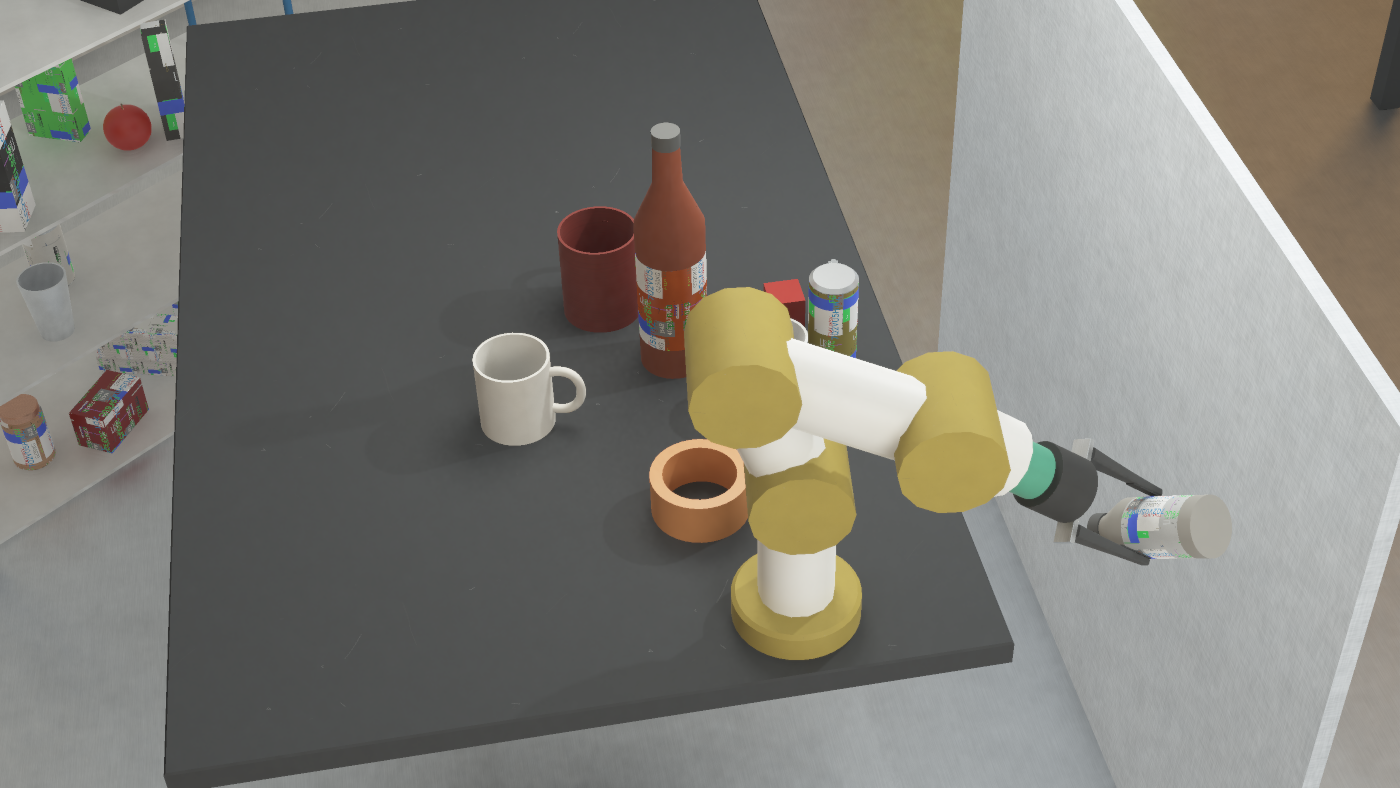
Verify: the can seen at 833,308 has smaller depth from the camera than the bottle seen at 1168,526. Return a boolean. False
Tell me which of the spot at 855,341 and the spot at 1381,770 is more distant from the lens. spot at 1381,770
how far away is the spot at 507,205 from the camera in this shot
Report lengths in feet. Number only. 7.9
Please tell me whether the spot at 1112,498 or the mug seen at 598,269 is farther from the camera. spot at 1112,498
Distance between the bottle seen at 1168,526 and the mug seen at 598,269 please
Report lengths in feet. Number only. 2.3
